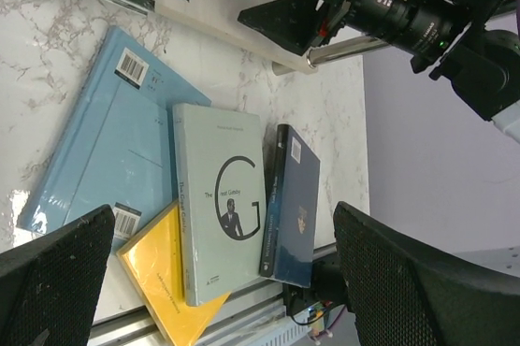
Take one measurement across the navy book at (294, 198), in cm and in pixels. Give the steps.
Real span ≈ 21.2 cm
Edges: (284, 281), (302, 140)
Span in the image = √((302 - 284)² + (281 - 140)²) = 142 px
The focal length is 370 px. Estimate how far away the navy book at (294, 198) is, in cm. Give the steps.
Depth = focal length × real span / span in the image = 370 × 21.2 / 142 = 55.2 cm
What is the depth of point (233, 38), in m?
0.43
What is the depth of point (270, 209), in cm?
50.0
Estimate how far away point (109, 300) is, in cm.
36.7
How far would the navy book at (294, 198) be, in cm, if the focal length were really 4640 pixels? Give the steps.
Depth = focal length × real span / span in the image = 4640 × 21.2 / 142 = 692.7 cm
